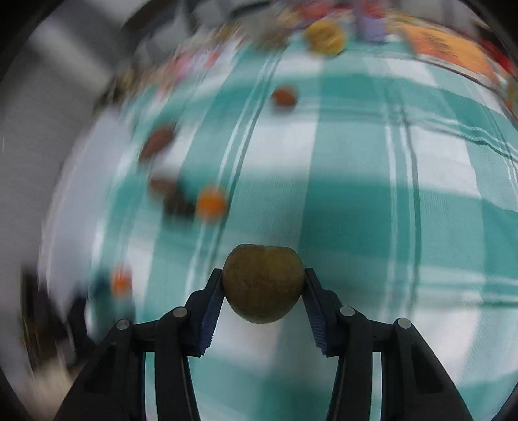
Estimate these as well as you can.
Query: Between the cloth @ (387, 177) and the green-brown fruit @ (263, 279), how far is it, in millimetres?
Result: 136mm.
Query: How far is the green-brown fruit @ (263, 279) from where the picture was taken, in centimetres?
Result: 9.4cm.
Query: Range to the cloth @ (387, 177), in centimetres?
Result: 14.4cm.
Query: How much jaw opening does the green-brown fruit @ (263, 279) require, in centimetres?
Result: 4.3cm.
